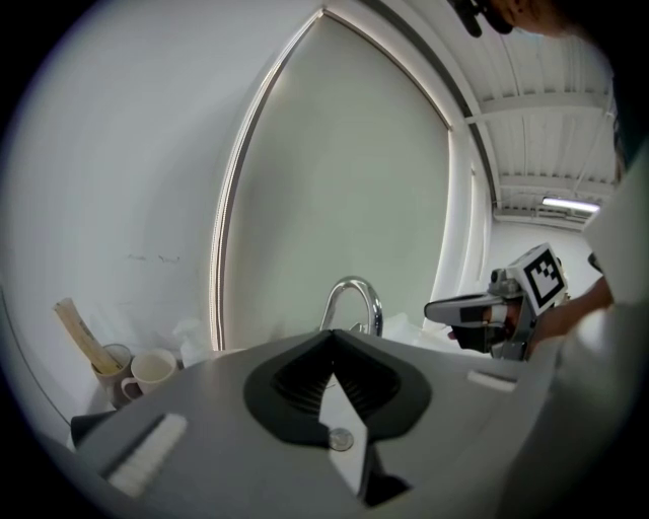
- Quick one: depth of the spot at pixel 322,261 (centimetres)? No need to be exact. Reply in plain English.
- I'd say 55 centimeters.
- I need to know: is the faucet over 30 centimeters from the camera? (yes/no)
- No.
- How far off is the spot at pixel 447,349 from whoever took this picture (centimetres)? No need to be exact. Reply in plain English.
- Approximately 47 centimeters.
